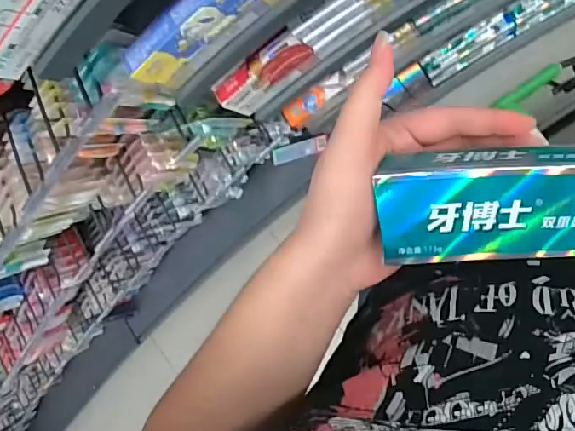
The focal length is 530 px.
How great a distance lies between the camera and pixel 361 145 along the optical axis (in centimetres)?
27.3

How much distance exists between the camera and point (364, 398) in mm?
284

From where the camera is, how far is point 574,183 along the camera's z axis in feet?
0.787

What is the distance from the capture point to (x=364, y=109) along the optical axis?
27.2 centimetres

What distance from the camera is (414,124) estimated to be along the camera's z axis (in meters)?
0.305

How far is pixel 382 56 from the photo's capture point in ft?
0.888

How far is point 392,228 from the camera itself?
28.4 centimetres

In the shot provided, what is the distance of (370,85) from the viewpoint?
10.67 inches

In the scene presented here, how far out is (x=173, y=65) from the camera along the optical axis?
621 mm
